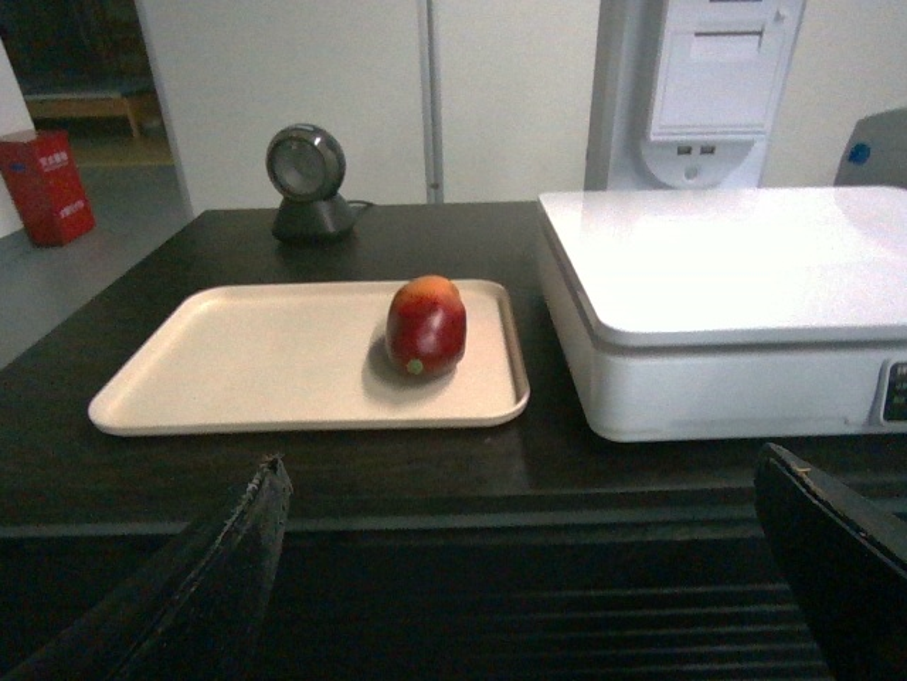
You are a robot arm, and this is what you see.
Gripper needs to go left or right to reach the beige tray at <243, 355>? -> Left
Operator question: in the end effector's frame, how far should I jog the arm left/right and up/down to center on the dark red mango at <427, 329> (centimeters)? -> Left: 3 centimeters, down: 12 centimeters
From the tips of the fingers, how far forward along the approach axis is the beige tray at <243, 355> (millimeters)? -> 324 millimeters
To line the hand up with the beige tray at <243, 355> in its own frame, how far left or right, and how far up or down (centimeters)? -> Left: 19 centimeters, down: 17 centimeters
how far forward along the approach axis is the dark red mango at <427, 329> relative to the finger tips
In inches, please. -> 11 inches
